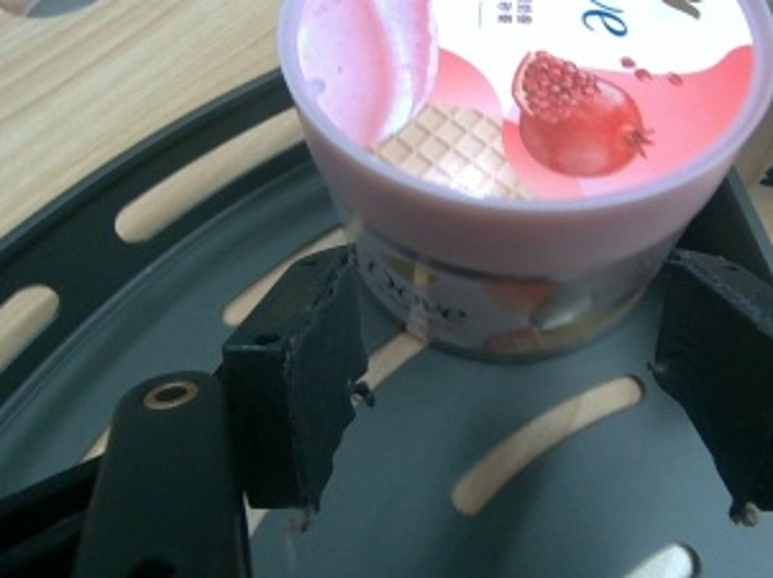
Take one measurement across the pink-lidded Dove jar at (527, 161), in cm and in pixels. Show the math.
True size ≈ 7.4 cm
Endpoints: (316, 161), (733, 161)
Size in the image = 733 - 316 = 417 px
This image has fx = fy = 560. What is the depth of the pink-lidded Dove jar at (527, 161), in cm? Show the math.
Distance from the camera = focal length * true size / size in the image = 560 * 7.4 / 417 = 9.9 cm
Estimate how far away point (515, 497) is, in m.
0.133
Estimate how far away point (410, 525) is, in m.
0.130
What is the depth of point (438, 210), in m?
0.092
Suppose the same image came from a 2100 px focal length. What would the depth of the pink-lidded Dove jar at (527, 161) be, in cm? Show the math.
Distance from the camera = focal length * true size / size in the image = 2100 * 7.4 / 417 = 37.3 cm
